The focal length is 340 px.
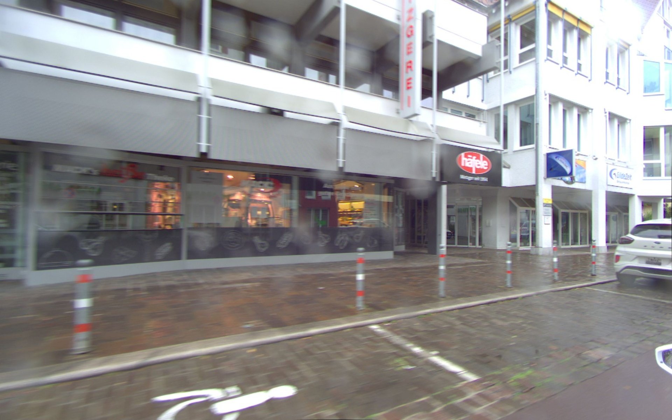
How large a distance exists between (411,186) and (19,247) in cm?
1492

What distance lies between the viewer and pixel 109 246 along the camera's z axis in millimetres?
7292

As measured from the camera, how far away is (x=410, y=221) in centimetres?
1978

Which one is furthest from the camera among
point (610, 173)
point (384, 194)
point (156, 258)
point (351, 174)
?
point (610, 173)

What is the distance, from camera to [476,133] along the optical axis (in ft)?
35.5

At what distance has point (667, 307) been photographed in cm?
706

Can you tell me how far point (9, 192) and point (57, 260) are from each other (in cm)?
234

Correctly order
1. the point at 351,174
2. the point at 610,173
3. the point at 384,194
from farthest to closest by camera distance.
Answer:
the point at 610,173
the point at 384,194
the point at 351,174

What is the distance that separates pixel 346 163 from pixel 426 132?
2.65 metres

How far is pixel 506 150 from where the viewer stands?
15.6 meters

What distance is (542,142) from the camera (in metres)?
14.4

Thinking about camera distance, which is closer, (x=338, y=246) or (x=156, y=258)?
(x=156, y=258)

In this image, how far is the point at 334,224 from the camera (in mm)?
10798

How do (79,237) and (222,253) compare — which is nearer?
(79,237)

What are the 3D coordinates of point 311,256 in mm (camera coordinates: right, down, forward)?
(-807, 1265, 10236)

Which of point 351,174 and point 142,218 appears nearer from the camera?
point 142,218

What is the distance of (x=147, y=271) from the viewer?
25.4 feet

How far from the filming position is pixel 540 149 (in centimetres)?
1432

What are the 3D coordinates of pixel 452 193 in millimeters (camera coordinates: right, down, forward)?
(5976, -965, 18056)

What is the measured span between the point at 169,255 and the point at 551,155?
14.3 metres

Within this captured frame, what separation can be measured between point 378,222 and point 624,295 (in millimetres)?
6574

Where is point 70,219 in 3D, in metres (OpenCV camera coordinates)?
(-6.83, 0.18, 8.80)

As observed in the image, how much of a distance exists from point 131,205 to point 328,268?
18.7 feet
